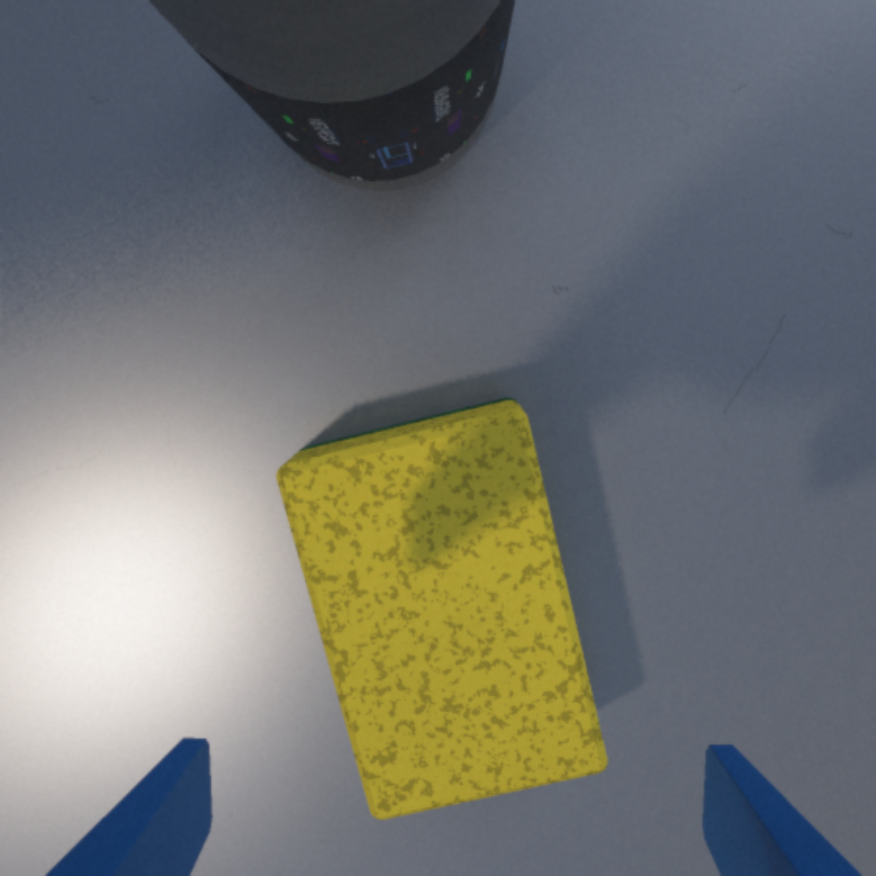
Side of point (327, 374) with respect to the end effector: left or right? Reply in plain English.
Left, judging by the image.
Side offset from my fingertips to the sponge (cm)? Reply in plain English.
0.3 centimeters left, approximately.
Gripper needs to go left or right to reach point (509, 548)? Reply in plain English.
It's right for point (509, 548).
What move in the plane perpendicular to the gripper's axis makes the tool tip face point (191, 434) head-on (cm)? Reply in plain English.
Move the gripper 6.7 centimeters left and 4.3 centimeters up.
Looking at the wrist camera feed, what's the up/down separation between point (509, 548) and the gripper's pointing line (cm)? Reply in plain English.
That's 2.1 centimeters up, gripper frame.
